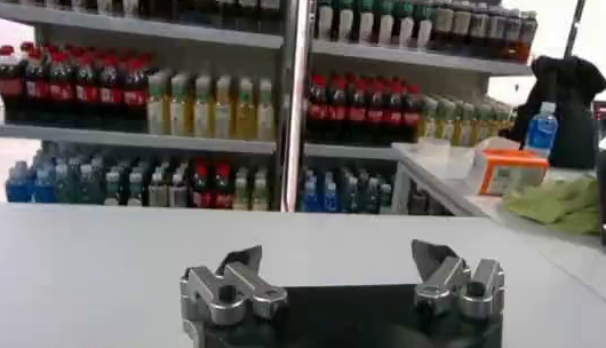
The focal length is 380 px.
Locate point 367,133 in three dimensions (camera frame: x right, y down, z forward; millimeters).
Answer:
(242, -150, 1396)

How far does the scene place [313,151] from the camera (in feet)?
4.40

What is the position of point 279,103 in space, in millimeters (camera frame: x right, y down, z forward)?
(-79, -243, 1320)

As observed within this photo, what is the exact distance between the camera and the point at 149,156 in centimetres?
153.0

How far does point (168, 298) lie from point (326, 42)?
104.3cm

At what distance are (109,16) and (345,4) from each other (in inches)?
29.65

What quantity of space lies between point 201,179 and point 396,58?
2.645 feet

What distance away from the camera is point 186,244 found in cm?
50.4

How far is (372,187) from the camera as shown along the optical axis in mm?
1427

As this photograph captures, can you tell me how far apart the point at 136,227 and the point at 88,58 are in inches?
38.13

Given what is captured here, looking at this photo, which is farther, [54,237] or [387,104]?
[387,104]

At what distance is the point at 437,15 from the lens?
4.311 ft

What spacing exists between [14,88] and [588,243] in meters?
1.56

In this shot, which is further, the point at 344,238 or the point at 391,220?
the point at 391,220

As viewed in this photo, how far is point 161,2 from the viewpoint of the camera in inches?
48.65

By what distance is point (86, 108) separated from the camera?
4.158 feet

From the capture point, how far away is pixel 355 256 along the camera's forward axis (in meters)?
0.51

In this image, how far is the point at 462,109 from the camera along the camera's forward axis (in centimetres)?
140.1

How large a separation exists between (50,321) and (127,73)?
1.06 meters

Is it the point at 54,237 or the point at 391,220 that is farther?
the point at 391,220

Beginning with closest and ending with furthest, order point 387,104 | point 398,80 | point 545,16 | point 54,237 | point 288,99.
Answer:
1. point 54,237
2. point 288,99
3. point 387,104
4. point 398,80
5. point 545,16

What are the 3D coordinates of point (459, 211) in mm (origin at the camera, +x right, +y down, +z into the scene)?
(355, 84, 836)

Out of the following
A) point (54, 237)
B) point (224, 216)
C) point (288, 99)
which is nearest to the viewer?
point (54, 237)
